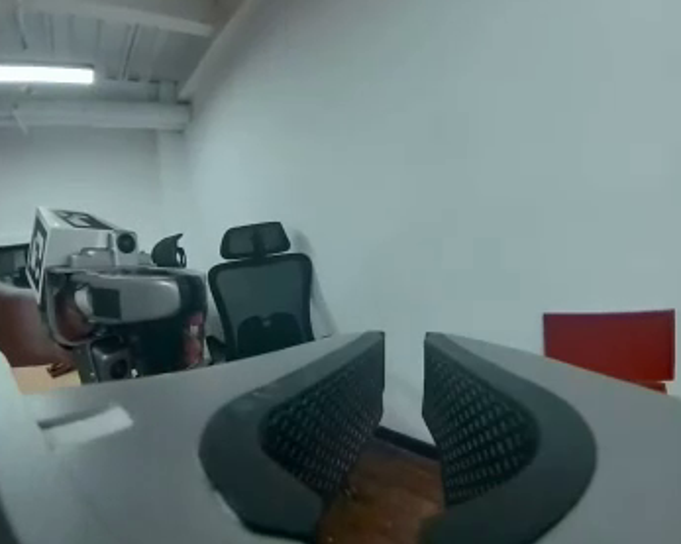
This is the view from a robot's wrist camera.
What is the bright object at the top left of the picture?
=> A ceiling light
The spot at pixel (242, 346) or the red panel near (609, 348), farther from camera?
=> spot at pixel (242, 346)
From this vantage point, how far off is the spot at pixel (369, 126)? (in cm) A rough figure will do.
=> 87
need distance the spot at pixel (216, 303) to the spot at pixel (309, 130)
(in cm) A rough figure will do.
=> 84
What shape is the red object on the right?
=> It looks roughly rectangular.
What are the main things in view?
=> Gripper fingers, office chair, robotic device, red panel, ceiling light, wall
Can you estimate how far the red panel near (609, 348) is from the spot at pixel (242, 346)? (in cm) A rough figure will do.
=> 133
